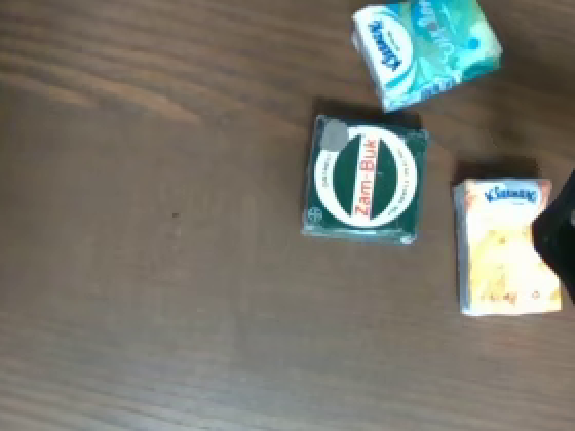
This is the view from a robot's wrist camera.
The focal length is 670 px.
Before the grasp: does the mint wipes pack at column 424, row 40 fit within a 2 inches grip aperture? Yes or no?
No.
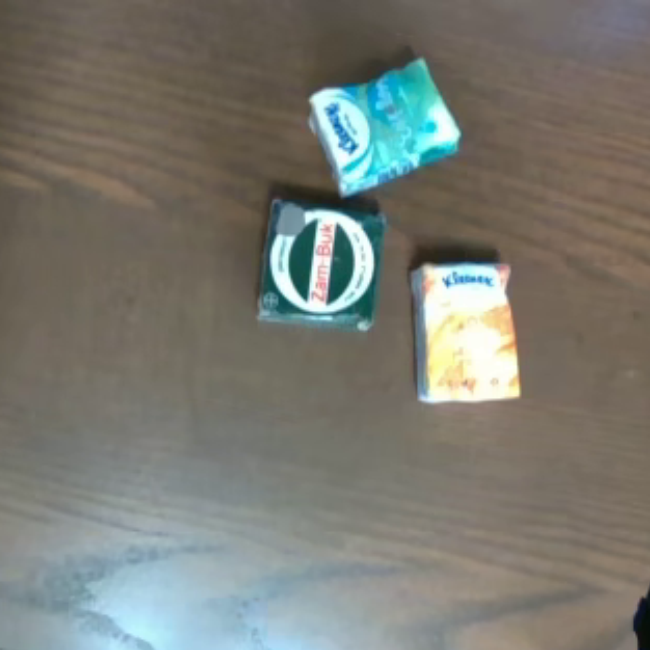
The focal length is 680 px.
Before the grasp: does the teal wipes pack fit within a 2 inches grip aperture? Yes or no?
No.
